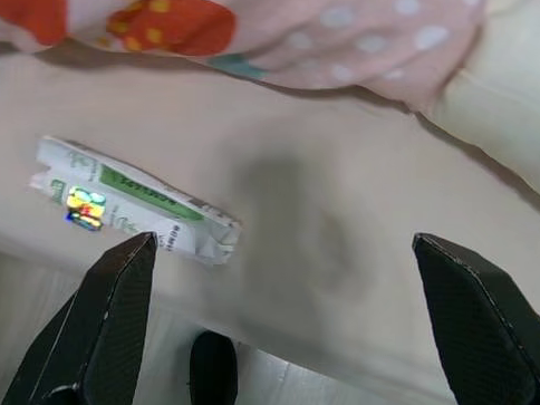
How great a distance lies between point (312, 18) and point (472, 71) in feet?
0.27

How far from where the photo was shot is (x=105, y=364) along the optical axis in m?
0.07

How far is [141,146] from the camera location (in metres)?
0.28

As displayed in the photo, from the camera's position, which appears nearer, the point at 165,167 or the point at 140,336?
the point at 140,336

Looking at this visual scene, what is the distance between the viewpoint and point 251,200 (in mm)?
275

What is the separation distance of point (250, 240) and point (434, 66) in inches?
5.45

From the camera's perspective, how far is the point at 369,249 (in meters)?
0.27

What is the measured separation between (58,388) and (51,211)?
0.23m

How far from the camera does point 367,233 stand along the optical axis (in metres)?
0.27

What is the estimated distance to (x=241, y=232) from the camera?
10.72 inches

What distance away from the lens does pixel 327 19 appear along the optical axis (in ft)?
0.69

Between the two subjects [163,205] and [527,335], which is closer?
[527,335]

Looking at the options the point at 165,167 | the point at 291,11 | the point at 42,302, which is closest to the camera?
the point at 291,11

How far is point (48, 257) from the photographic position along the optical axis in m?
0.27

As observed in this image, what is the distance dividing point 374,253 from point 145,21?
0.18 metres

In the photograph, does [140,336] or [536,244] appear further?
[536,244]

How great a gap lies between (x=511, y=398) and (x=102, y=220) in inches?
9.30

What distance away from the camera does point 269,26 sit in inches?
8.46

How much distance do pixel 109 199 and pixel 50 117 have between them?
6.7 cm

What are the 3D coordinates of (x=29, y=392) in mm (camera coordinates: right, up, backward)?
(-35, -28, -65)

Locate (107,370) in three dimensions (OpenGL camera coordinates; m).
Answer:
(-0.027, -0.028, -0.075)

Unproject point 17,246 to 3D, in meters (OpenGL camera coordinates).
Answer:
(-0.157, -0.027, -0.275)

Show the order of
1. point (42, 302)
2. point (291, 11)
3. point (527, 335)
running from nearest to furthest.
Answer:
point (527, 335) → point (291, 11) → point (42, 302)
